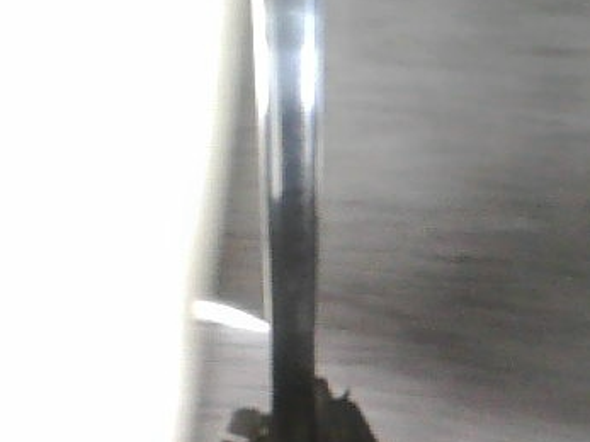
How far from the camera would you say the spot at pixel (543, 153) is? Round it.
About 17 cm
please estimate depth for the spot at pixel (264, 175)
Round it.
About 17 cm
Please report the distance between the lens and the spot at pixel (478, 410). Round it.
About 18 cm
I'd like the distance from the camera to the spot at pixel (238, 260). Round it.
About 18 cm
